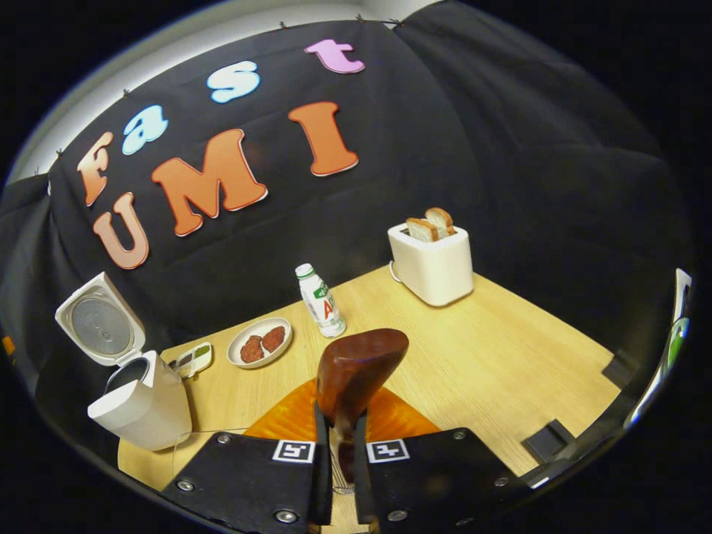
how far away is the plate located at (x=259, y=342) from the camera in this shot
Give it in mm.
Close to 578 millimeters.
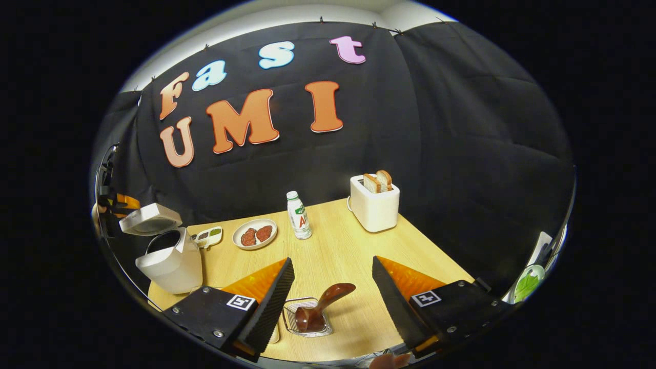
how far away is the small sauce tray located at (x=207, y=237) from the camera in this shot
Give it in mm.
Close to 594 millimeters.
